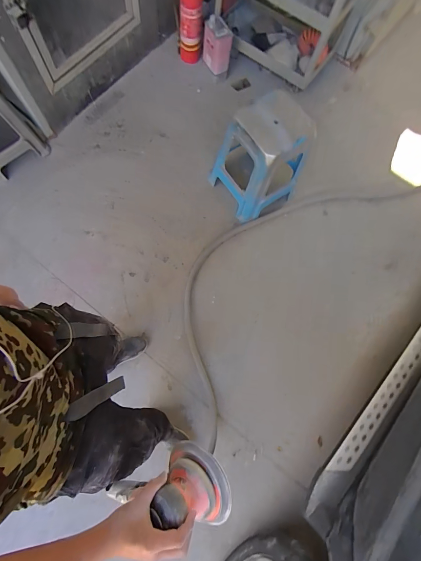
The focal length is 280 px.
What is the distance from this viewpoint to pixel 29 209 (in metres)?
1.47

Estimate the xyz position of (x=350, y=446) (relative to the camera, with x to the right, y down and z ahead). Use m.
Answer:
(0.522, 0.631, 1.071)

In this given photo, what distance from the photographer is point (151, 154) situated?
1.63m

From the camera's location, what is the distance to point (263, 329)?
4.791 ft

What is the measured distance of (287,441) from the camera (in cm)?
130.3

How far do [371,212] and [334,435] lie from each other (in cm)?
121.4

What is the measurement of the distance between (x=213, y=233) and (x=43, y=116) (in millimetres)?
1072

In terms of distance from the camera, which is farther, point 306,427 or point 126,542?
point 306,427

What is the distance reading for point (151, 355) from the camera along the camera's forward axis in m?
1.34

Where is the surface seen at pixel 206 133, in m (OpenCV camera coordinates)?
(-0.034, -0.859, 1.687)

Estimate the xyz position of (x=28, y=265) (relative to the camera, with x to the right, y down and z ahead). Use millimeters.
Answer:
(-936, -72, 1380)

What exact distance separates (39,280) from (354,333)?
1.67 m

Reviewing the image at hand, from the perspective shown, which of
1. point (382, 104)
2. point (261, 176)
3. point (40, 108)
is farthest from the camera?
point (382, 104)

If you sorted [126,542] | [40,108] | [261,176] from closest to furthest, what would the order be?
[126,542]
[261,176]
[40,108]

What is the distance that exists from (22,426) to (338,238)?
1.66 m

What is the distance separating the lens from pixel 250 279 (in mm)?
1511

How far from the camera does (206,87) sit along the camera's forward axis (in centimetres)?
177.9

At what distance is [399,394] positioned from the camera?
1.11 meters

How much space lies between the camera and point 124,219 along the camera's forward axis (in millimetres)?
1530

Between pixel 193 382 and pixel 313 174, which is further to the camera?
pixel 313 174

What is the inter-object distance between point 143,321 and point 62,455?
0.91m

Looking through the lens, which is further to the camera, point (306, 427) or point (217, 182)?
point (217, 182)

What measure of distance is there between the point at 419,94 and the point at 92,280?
85.52 inches
